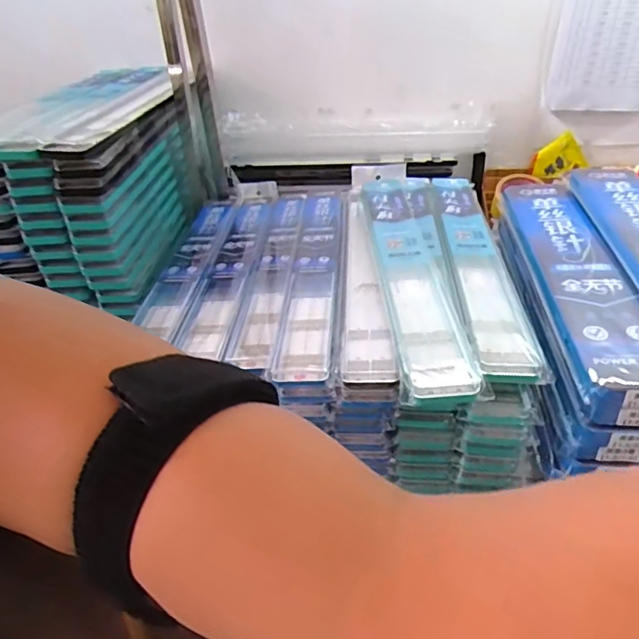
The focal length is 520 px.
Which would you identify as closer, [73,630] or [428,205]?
[428,205]

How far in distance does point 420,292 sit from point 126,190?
1.421 ft

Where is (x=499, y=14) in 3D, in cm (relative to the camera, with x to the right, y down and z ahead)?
(30.1, -50.9, 87.5)

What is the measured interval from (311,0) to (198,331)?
2.015 feet

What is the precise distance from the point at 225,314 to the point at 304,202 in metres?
0.308

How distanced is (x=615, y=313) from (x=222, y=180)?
0.673 m

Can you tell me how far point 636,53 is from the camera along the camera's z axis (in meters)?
0.867

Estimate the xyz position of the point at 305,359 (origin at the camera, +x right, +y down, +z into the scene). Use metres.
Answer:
(-0.013, 0.040, 0.521)

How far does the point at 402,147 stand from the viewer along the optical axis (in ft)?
3.360

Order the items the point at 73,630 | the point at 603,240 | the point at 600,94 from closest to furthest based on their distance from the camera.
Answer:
the point at 603,240
the point at 600,94
the point at 73,630

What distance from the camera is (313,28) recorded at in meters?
0.901

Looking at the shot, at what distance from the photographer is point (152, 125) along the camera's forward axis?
826 millimetres

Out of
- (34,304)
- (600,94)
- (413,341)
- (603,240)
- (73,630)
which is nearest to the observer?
(34,304)

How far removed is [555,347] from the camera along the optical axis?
1.663 ft

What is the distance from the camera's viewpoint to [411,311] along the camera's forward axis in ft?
1.754

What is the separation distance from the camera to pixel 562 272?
590mm

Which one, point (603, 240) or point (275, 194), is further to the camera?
point (275, 194)

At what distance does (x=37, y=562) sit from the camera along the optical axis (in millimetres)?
980

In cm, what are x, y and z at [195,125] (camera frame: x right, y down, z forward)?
(-20.6, -32.2, 87.1)

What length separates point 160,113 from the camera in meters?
0.850

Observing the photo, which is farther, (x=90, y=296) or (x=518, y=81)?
(x=518, y=81)

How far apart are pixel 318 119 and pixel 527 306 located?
638 millimetres

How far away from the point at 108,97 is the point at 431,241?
517 millimetres
